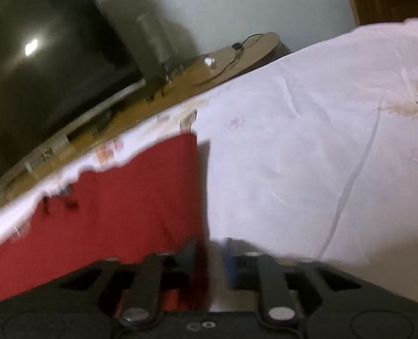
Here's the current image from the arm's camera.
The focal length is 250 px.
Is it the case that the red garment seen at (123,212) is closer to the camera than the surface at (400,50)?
Yes

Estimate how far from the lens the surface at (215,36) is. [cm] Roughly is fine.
Approx. 95 cm

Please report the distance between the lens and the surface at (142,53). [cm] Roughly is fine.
Approx. 82 cm

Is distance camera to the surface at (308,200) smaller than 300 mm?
Yes

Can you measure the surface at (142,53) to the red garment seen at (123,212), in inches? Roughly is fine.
Approx. 31 in

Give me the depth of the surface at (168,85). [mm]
Approx. 822 mm

